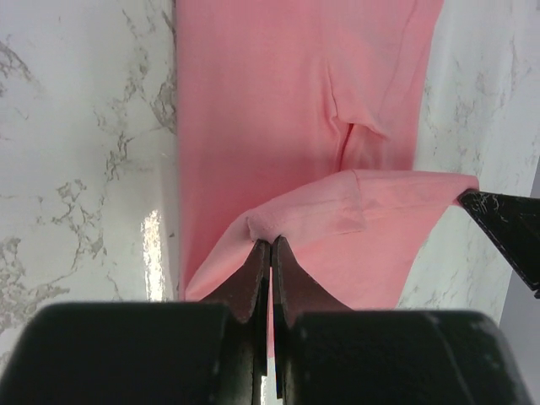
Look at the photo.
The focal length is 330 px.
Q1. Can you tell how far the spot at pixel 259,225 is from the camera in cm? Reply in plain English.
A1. The z-distance from the camera to the spot at pixel 259,225 is 15.8 cm.

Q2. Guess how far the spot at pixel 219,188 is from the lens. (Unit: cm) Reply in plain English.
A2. The distance between the camera and the spot at pixel 219,188 comes out to 20.3 cm.

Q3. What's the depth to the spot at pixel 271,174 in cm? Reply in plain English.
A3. The scene depth at the spot at pixel 271,174 is 22.2 cm.

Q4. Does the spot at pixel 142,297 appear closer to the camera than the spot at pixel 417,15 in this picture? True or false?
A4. true

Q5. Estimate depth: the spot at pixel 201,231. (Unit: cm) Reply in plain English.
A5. The depth of the spot at pixel 201,231 is 20.2 cm.

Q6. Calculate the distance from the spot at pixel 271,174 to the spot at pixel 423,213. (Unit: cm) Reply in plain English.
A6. The distance from the spot at pixel 271,174 to the spot at pixel 423,213 is 13.2 cm.

